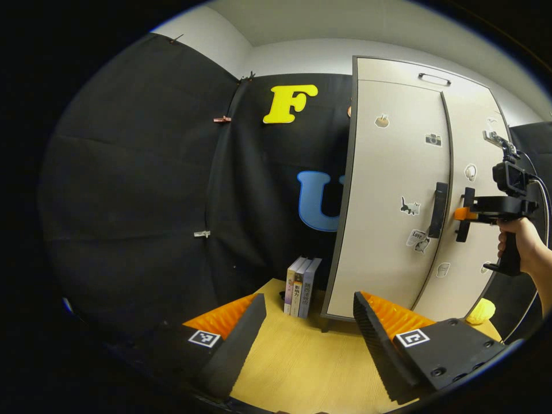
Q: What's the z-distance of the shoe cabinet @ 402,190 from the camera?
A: Close to 13.8 inches.
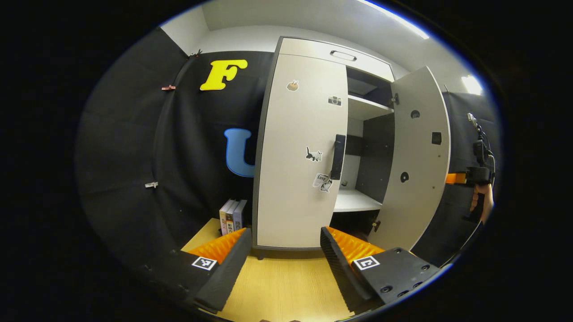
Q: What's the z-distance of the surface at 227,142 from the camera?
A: Close to 30.2 inches.
